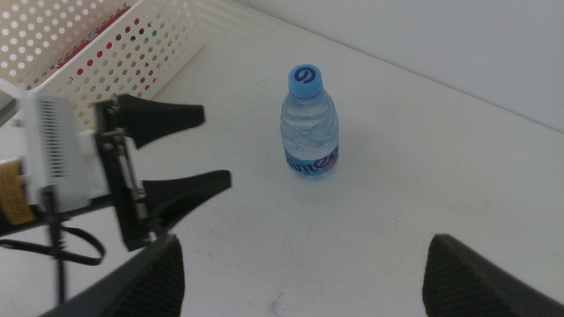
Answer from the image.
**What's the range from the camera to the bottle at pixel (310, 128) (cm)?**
40.7 cm

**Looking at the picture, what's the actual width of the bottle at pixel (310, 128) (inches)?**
2.4 in

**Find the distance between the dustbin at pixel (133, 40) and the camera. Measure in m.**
0.504 m

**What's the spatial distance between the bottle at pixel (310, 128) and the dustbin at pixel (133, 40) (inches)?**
10.4 in

